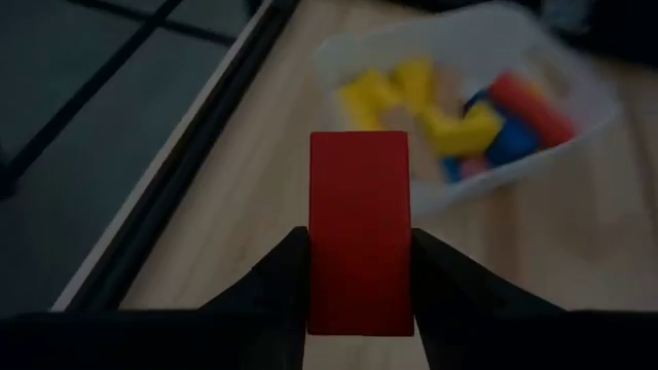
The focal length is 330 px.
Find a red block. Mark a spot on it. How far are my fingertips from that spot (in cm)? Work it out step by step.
Where the fingertips would meet: at (362, 246), depth ~ 11.0 cm
Red block: at (360, 224), depth ~ 9.2 cm
Ahead = object depth - fingertip depth = 9.2 - 11.0 = -1.8 cm
Right of the fingertips ~ -0.2 cm
Down from the fingertips ~ -0.9 cm
Distance = sqrt(ahead**2 + right**2 + down**2) = sqrt((-1.8)**2 + (-0.2)**2 + (-0.9)**2) = 2.0 cm
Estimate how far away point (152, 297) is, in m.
0.228
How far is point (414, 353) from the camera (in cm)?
22.1
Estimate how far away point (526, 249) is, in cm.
25.9
